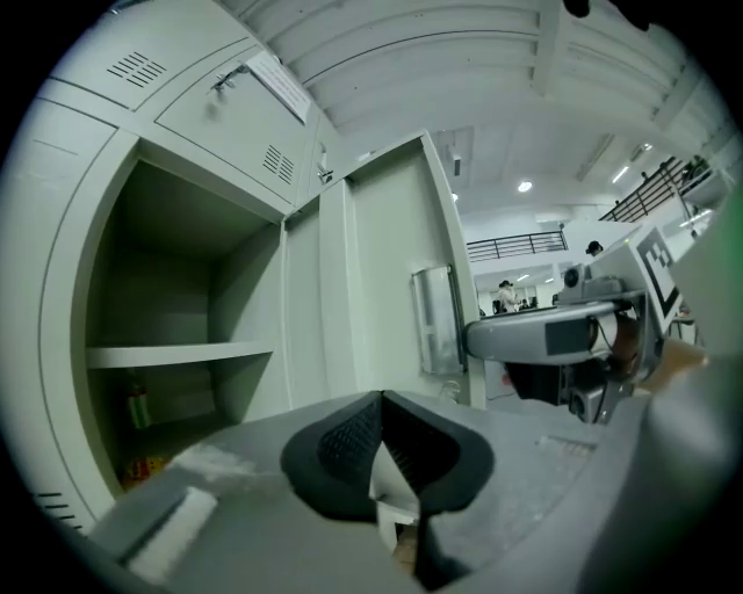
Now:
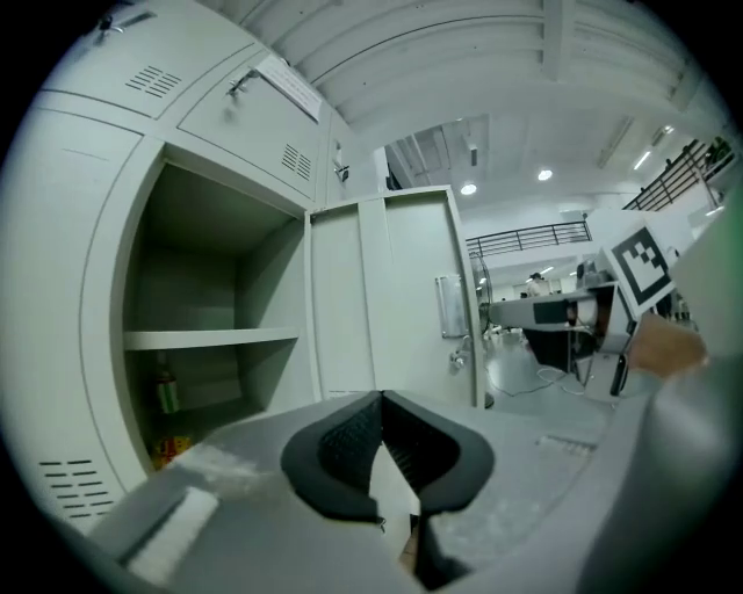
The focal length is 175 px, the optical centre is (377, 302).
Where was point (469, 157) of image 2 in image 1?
[452, 166]
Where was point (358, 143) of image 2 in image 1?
[344, 147]
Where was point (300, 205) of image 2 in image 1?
[278, 210]
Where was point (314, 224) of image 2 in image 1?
[291, 229]
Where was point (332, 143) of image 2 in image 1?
[317, 146]
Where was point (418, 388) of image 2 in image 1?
hidden
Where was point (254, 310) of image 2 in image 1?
[228, 320]
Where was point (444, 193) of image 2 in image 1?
moved
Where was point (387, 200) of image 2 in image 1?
moved
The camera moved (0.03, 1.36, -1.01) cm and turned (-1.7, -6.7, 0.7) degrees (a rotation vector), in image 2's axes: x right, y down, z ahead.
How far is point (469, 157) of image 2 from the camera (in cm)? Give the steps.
In image 1: (452, 166)
Lens distortion: too large to triangulate
Depth by eye ≈ 336.7 cm
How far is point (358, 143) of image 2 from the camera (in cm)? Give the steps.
In image 1: (344, 147)
Lens distortion: too large to triangulate
Depth by eye ≈ 51.9 cm
